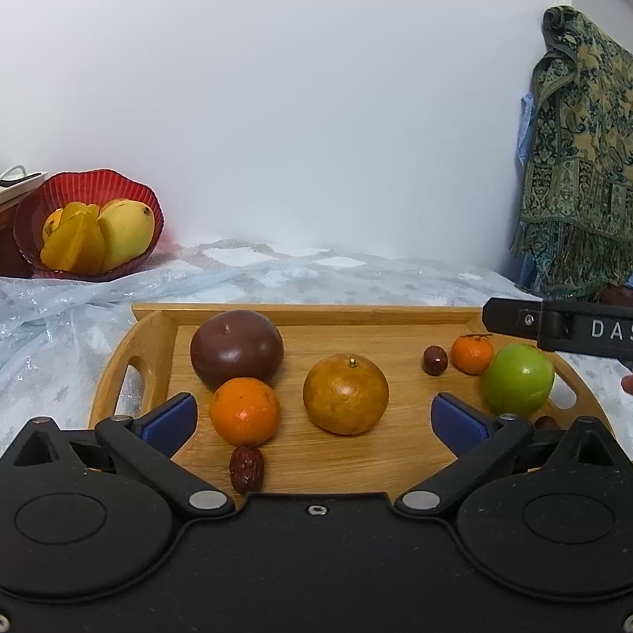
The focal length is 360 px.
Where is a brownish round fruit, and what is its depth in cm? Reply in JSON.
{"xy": [344, 390], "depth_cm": 21.1}
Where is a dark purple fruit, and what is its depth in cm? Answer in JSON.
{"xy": [436, 359], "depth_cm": 29.2}
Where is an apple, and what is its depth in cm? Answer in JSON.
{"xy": [519, 377], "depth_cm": 23.8}
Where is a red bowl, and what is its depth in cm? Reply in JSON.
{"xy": [92, 187], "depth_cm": 46.8}
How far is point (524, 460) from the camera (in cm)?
8.1
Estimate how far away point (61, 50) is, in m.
0.382
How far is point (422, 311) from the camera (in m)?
0.369
